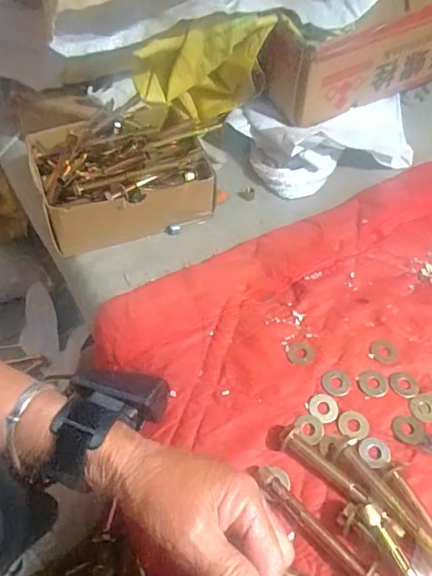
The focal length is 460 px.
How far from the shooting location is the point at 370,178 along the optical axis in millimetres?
578

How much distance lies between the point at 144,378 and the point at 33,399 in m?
0.08

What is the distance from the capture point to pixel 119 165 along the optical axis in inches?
18.23

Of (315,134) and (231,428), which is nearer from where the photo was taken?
(231,428)

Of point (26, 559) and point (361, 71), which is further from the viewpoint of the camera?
point (361, 71)

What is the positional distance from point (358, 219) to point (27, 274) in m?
0.70

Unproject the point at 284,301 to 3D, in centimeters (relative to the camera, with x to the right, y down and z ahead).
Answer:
(6.8, 1.3, 45.4)

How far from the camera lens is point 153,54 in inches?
19.74

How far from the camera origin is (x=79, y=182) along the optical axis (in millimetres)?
473

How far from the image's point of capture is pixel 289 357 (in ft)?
1.35

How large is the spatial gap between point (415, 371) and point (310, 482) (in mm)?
142

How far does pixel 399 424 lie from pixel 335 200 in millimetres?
288

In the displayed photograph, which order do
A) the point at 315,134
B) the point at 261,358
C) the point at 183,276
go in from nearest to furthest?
the point at 261,358 < the point at 183,276 < the point at 315,134

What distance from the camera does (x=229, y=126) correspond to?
22.87 inches

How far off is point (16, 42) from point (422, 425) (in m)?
0.64

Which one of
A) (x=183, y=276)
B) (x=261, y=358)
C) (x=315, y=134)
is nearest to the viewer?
(x=261, y=358)

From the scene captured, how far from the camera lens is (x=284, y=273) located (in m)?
0.47

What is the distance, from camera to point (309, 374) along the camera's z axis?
40.2cm

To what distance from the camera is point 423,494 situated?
0.34 metres

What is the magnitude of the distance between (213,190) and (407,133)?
32.6cm

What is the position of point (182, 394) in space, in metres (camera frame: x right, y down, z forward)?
(-0.029, 0.091, 0.391)

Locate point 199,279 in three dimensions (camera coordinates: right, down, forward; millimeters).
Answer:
(-17, -9, 462)

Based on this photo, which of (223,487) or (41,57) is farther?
(41,57)
